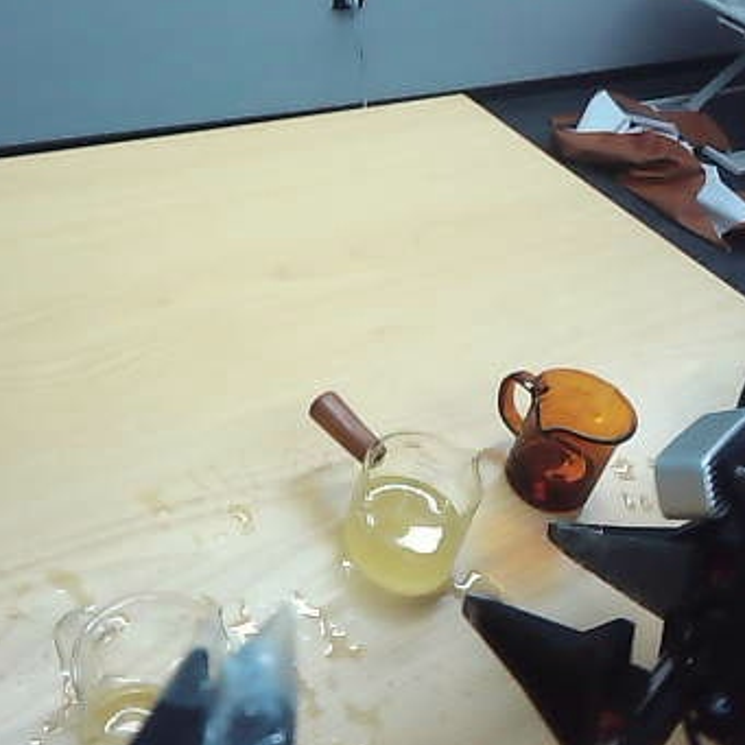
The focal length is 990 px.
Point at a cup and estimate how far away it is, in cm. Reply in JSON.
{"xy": [582, 416], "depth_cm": 53.9}
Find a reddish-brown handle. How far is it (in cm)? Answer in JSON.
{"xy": [328, 409], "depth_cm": 52.3}
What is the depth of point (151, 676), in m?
0.433
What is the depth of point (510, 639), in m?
0.399
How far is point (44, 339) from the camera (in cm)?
58.8
